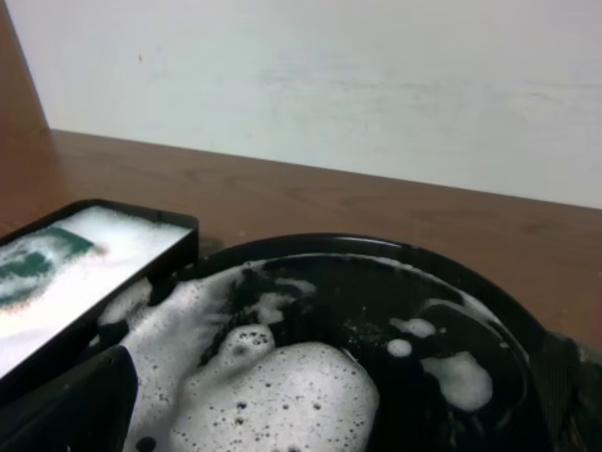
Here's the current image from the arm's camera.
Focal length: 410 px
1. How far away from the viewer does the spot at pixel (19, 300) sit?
approx. 36 cm
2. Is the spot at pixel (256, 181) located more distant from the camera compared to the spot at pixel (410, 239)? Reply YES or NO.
YES
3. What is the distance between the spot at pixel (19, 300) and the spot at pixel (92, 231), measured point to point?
approx. 12 cm
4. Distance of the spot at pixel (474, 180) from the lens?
approx. 58 cm
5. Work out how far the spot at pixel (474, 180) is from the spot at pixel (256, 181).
approx. 33 cm
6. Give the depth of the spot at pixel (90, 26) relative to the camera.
approx. 79 cm
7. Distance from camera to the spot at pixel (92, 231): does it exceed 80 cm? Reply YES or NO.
NO
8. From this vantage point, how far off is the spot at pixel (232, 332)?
approx. 35 cm
